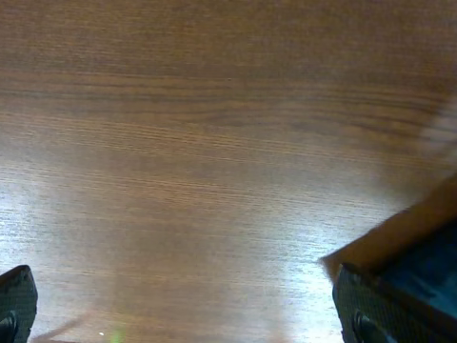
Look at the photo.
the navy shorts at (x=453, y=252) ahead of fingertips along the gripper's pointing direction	0.151 meters.
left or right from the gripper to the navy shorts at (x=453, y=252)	Right.
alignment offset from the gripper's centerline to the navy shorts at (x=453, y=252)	Right: 0.247 meters, then down: 0.119 meters.
